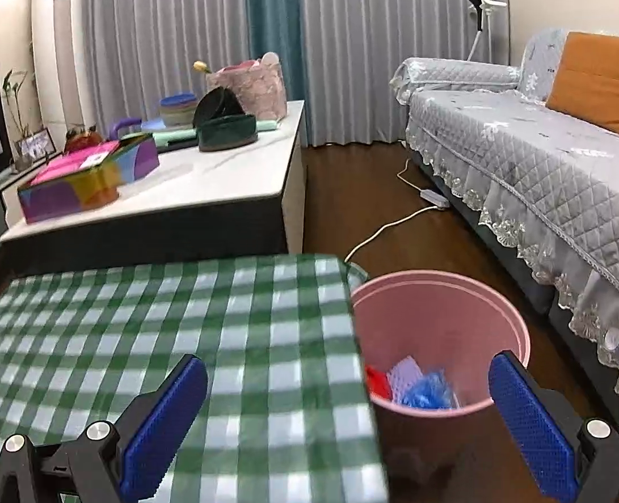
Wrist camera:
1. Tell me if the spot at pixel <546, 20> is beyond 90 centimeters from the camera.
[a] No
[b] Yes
b
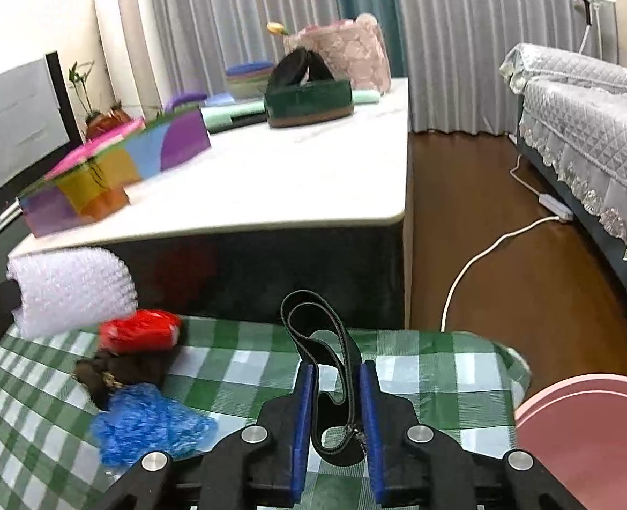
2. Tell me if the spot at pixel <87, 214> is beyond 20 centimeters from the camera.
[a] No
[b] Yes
b
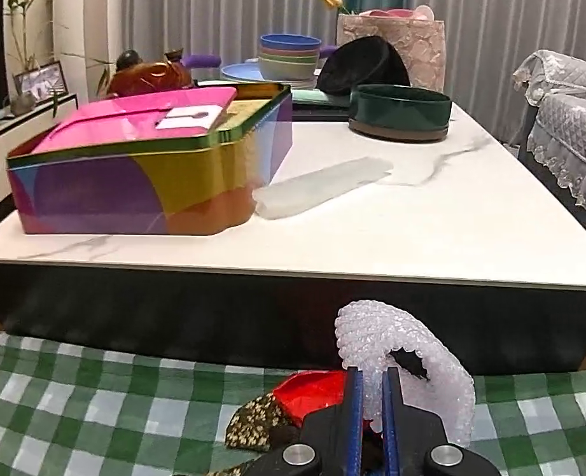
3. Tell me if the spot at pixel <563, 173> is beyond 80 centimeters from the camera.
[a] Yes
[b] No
a
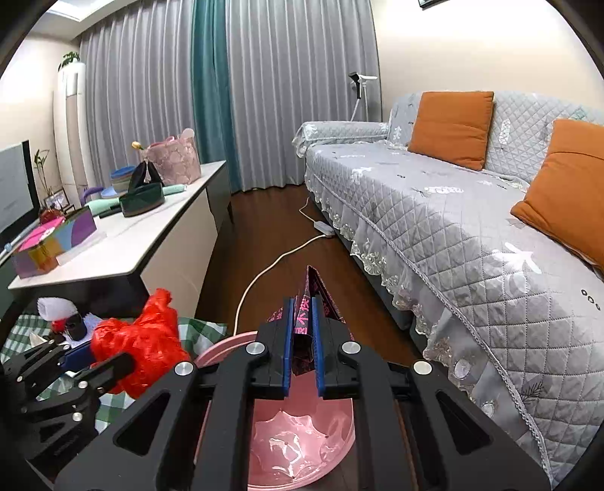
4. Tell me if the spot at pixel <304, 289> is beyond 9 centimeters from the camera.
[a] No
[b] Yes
b
